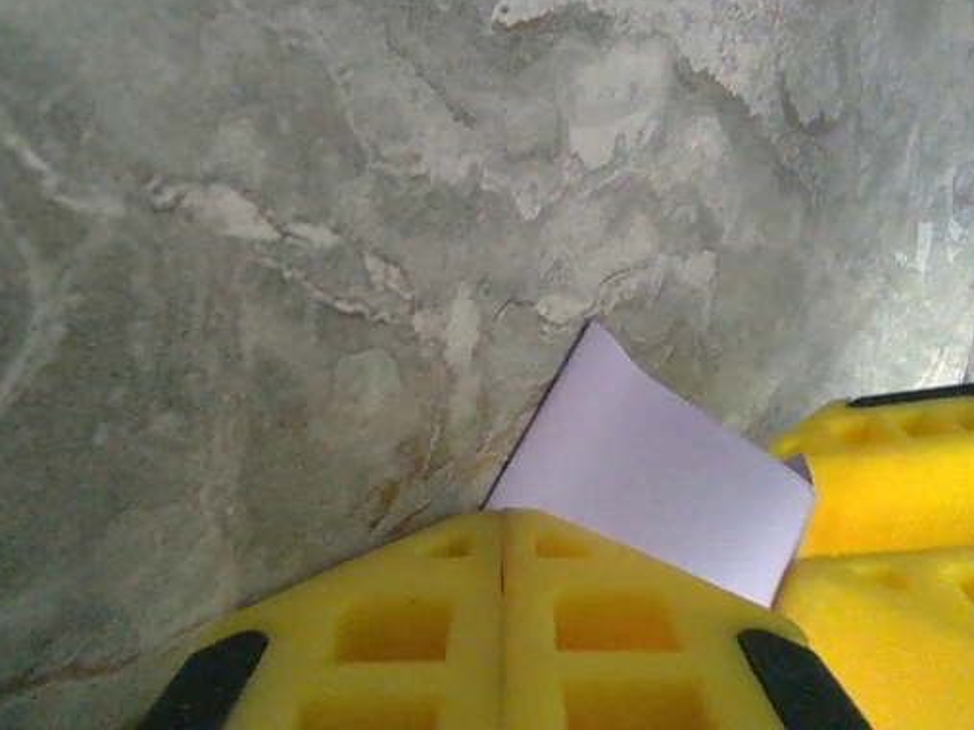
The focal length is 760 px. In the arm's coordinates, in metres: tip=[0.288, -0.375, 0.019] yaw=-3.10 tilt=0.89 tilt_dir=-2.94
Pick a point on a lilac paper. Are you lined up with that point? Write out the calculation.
Lilac paper: pixel (619, 460)
Where the gripper would land, going straight down: (473, 541)
Gap right in the picture ≈ 0.022 m
Gap up in the picture ≈ 0.004 m
Picture right, in the arm's axes = (cos(yaw), sin(yaw)) = (cos(-3.10), sin(-3.10)) = (-0.999, -0.042)
Picture up, in the arm's axes = (-sin(yaw), cos(yaw)) = (0.042, -0.999)
Move = gap right × picture right + gap up × picture up = 0.022 × (-0.999, -0.042) + 0.004 × (0.042, -0.999) = (-0.022, -0.005) m
New position = tip + move = (0.288, -0.375) + (-0.022, -0.005) = (0.266, -0.380) m
Length of the move = √((-0.022)² + (-0.005)²) = 0.023 m
Lined up (within 0.02 m)? 0.023 ≥ 0.02, so no
